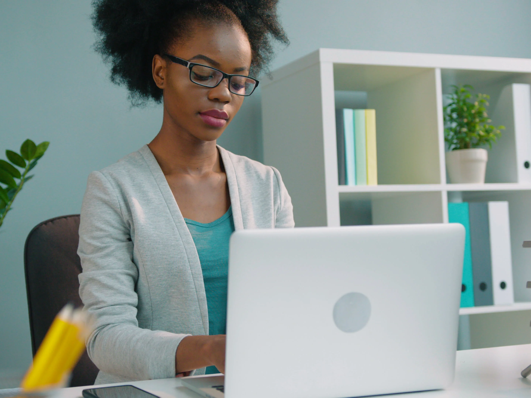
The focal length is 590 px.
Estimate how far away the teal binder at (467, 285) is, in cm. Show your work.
Opposite edges: (457, 202), (464, 307)
Physical size ≈ 33.8 cm
Size in pixels = √((464 − 457)² + (307 − 202)²) = 105 px
Distance = focal length × physical size ÷ size in pixels = 590 × 33.8 ÷ 105 = 189.9 cm
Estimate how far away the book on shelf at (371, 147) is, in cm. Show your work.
Opposite edges: (370, 108), (372, 185)
Physical size ≈ 24.2 cm
Size in pixels = √((372 − 370)² + (185 − 108)²) = 77 px
Distance = focal length × physical size ÷ size in pixels = 590 × 24.2 ÷ 77 = 185.4 cm
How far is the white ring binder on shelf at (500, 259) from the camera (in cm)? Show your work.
Opposite edges: (498, 200), (503, 304)
Physical size ≈ 34.5 cm
Size in pixels = √((503 − 498)² + (304 − 200)²) = 104 px
Distance = focal length × physical size ÷ size in pixels = 590 × 34.5 ÷ 104 = 195.7 cm
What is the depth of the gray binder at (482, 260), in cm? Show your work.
Opposite edges: (478, 202), (483, 305)
Physical size ≈ 33.9 cm
Size in pixels = √((483 − 478)² + (305 − 202)²) = 103 px
Distance = focal length × physical size ÷ size in pixels = 590 × 33.9 ÷ 103 = 194.2 cm
